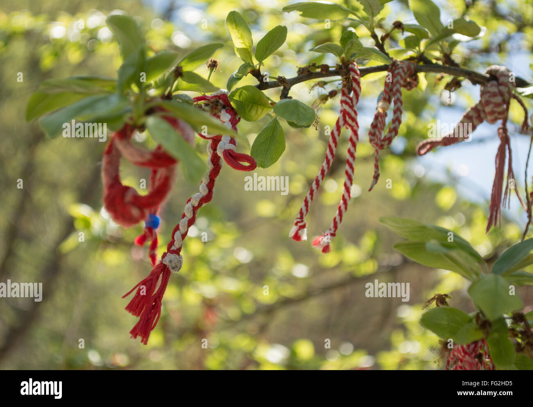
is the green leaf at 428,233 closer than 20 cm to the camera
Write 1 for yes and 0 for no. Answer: 0
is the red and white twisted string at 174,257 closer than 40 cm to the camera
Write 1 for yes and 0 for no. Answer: 1
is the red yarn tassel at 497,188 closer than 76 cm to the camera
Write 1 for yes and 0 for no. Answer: 1
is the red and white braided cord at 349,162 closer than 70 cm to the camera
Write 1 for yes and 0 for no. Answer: 1
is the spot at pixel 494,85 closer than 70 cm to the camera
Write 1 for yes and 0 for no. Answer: 1
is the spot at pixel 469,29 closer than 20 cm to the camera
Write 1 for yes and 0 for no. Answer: 0
